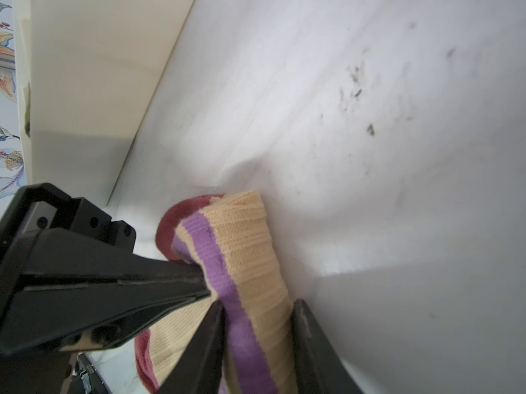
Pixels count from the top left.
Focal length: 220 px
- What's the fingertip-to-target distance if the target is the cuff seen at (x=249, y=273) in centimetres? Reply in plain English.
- It measures 1.9 cm.
